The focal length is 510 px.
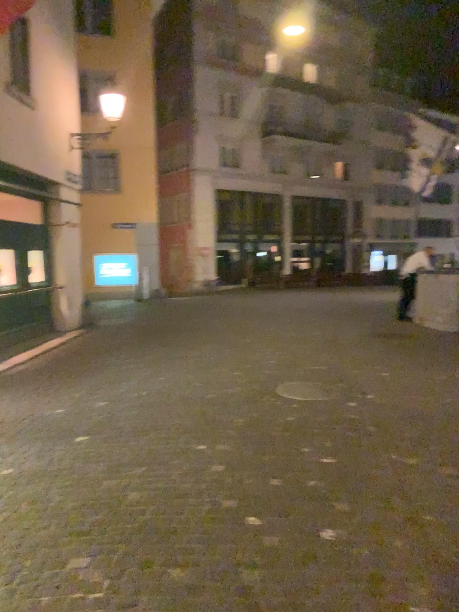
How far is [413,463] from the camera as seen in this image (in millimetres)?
3732

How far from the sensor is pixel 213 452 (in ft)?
12.9

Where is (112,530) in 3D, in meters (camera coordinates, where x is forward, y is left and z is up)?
(2.85, 0.65, -1.30)

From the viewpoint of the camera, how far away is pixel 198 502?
315 centimetres

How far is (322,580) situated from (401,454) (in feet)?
5.68

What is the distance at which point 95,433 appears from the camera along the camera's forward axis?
443 cm

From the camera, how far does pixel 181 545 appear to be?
269 centimetres

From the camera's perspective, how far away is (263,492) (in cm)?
327

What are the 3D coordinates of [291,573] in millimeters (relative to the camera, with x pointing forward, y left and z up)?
(2465, -306, -1331)

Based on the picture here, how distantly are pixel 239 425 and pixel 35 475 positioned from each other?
1.70m

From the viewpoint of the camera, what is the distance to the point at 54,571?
250 centimetres

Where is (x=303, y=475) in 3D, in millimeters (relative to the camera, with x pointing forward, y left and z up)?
(3527, -521, -1225)

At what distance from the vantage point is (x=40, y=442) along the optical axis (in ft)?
14.1

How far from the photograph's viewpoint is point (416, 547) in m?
2.70
